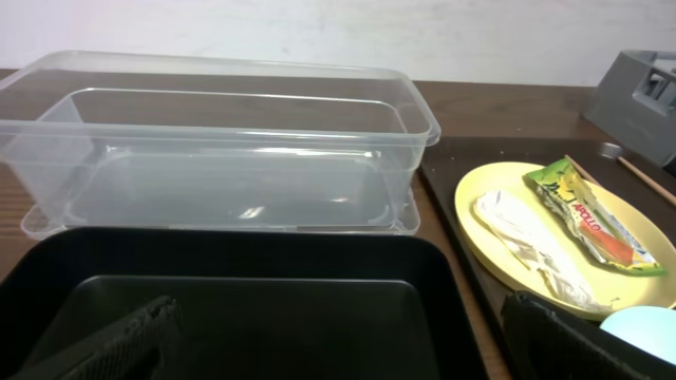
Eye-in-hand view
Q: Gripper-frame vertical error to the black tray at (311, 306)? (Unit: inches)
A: 4.1 inches down
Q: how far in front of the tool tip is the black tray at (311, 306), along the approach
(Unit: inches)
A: 4.2 inches
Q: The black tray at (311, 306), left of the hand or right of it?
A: left
